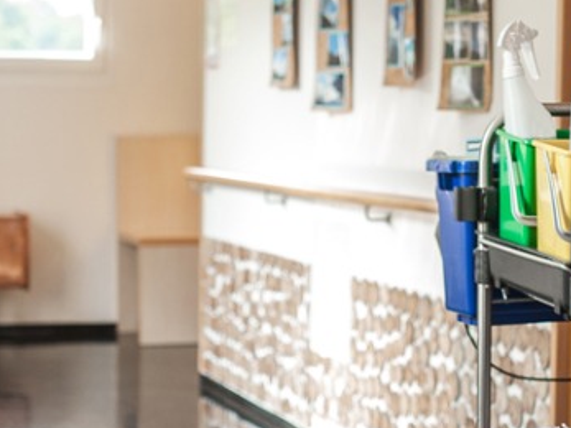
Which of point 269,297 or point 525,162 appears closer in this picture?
point 525,162

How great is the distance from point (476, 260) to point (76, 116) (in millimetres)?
6884

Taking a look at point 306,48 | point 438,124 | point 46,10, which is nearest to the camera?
point 438,124

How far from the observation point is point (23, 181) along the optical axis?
9.99 metres

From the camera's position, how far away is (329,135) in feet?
21.3

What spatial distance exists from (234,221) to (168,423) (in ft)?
3.48

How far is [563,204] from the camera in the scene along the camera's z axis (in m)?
3.02

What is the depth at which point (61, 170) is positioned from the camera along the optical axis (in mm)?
10041

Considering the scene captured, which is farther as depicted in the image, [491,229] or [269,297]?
[269,297]

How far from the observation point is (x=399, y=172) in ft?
19.2

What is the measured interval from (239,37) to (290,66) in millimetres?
841

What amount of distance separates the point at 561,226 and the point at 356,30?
130 inches

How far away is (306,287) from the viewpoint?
22.2 feet

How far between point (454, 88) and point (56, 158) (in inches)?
200

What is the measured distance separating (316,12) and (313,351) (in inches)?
50.0

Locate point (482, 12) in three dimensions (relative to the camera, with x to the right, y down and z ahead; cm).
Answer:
(57, -58, 510)

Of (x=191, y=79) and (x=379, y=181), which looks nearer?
(x=379, y=181)

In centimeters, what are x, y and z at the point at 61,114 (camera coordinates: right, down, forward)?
(-125, -55, 1002)

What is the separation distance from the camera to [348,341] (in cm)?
630

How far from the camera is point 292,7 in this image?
6893mm

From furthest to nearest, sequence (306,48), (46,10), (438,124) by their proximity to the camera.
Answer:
(46,10) > (306,48) > (438,124)

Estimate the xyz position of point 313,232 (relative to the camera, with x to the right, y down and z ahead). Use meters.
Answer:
(0.11, 0.07, 6.67)

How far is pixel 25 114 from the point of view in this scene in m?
9.97
